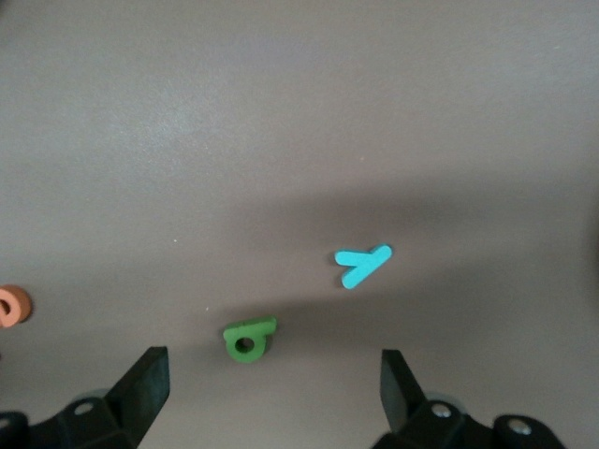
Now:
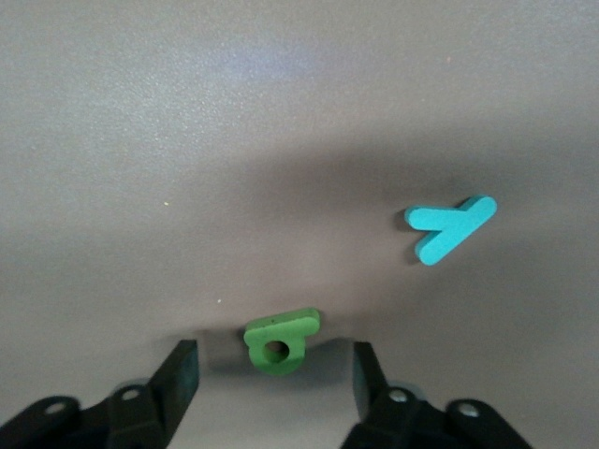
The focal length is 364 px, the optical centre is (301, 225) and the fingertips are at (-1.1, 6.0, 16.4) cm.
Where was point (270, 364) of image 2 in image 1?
[241, 354]
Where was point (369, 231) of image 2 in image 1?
[311, 264]
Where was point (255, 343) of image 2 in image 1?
[230, 339]
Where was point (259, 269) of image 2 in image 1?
[236, 287]
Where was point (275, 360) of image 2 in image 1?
[244, 351]
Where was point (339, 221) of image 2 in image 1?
[291, 256]
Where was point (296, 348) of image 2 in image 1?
[259, 343]
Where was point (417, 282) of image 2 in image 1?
[342, 299]
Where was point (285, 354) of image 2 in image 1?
[251, 347]
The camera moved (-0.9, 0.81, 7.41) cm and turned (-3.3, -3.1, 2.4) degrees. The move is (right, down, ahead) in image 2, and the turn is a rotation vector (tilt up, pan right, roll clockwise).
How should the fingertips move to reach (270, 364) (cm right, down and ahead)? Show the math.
Match in image 1: (241, 354)
Lens distortion: small
Without the rotation = (241, 354) rotated by (3.3, 3.1, -2.4) degrees = (267, 332)
Parallax in y = 332 - 364 = -32 px
Pixels from centre = 332 - 225 = 107 px
Depth = (focal length × move down - pixels from centre × move ahead) / parallax = (364 × 0.81 - 107 × 7.41) / (-32) = (294.84 - 792.87) / (-32) = -498.03 / (-32) = 15.6 cm
Right of the camera = (x - centre x) × depth / focal length = (270 - 301) × 15.6 / 364 = -1.3 cm
Down from the camera = (y - centre y) × depth / focal length = (364 - 225) × 15.6 / 364 = 6.0 cm
Offset = (right, down, depth) - fingertips = (-1.3, 6.0, 15.6) - (-1.1, 6.0, 16.4) = (-0.2, 0.0, -0.8) cm
Between the fingers? yes
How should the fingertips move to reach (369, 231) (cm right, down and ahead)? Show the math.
Match in image 1: (311, 264)
Lens distortion: small
Without the rotation = (311, 264) rotated by (3.3, 3.1, -2.4) degrees = (332, 242)
Parallax in x = 332 - 369 = -37 px
Pixels from centre = 332 - 301 = 31 px
Depth = (focal length × move right - pixels from centre × move ahead) / parallax = (364 × (-0.9) - 31 × 7.41) / (-37) = (-327.6 - 229.71) / (-37) = -557.31 / (-37) = 15.1 cm
Right of the camera = (x - centre x) × depth / focal length = (369 - 301) × 15.1 / 364 = 2.8 cm
Down from the camera = (y - centre y) × depth / focal length = (231 - 225) × 15.1 / 364 = 0.2 cm
Offset = (right, down, depth) - fingertips = (2.8, 0.2, 15.1) - (-1.1, 6.0, 16.4) = (3.9, -5.8, -1.3) cm
Between the fingers? no
